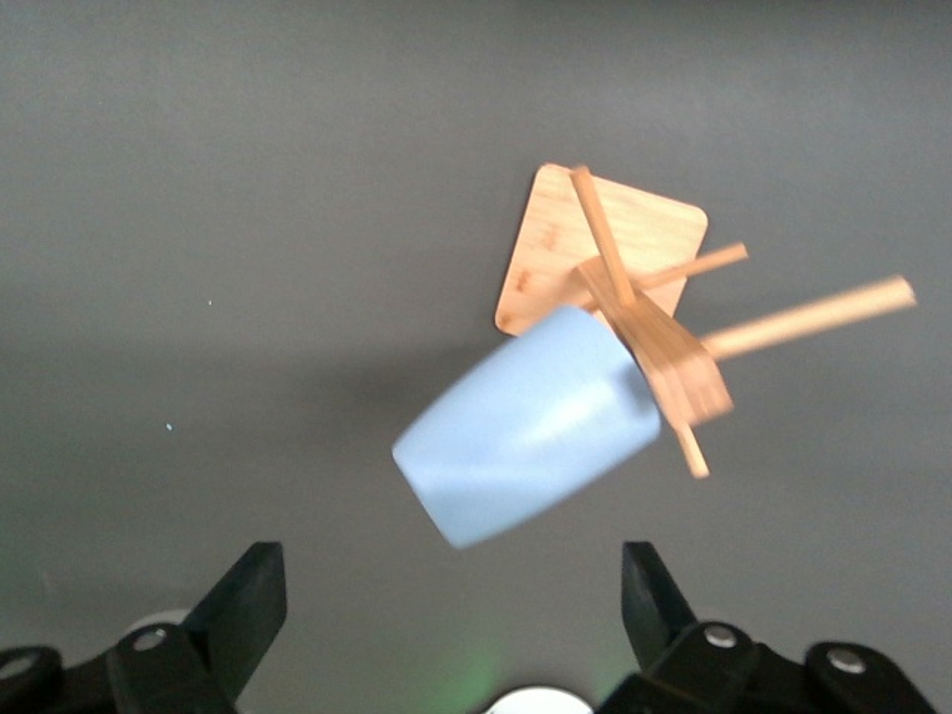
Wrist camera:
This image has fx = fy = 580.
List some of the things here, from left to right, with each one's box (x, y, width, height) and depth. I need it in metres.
1. light blue cup: [393, 306, 267, 241], 0.243 m
2. wooden board: [495, 164, 213, 172], 0.521 m
3. wooden stick: [570, 167, 65, 138], 0.292 m
4. wooden stick: [675, 425, 35, 54], 0.246 m
5. wooden stick: [702, 277, 214, 83], 0.264 m

